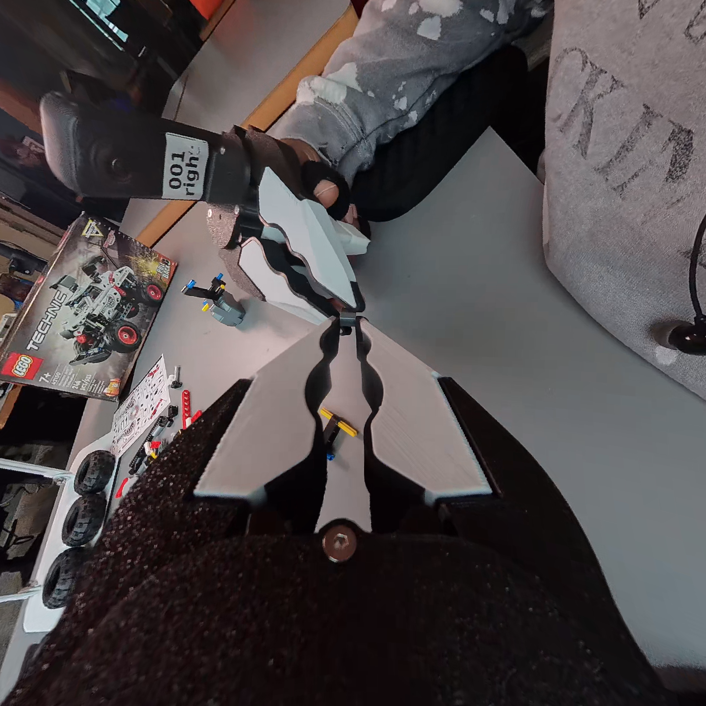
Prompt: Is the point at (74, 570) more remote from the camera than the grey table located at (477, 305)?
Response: yes

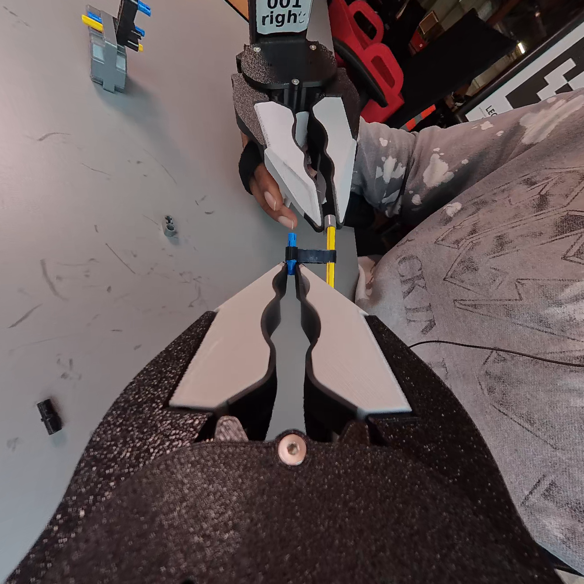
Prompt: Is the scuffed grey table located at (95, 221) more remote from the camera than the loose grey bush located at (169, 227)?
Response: no

